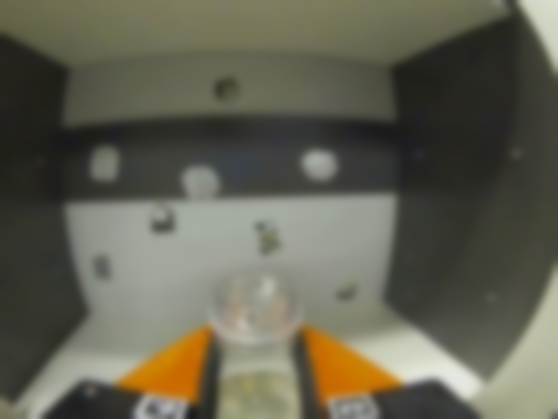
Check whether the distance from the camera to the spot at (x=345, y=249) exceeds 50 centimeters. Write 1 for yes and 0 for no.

0

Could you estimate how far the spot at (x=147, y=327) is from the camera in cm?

32.9 centimeters

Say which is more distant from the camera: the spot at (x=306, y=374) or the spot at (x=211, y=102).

The spot at (x=211, y=102)

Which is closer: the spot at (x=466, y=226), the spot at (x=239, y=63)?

The spot at (x=466, y=226)

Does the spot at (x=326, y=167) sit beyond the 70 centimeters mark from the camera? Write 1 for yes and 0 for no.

0

